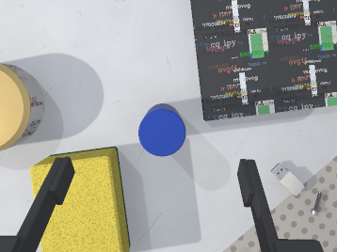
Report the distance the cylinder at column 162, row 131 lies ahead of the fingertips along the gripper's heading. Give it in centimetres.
7.5
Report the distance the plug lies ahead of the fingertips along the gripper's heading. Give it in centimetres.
9.8
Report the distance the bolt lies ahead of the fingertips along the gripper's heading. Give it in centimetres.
8.7
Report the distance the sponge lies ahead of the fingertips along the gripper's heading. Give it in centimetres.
5.1
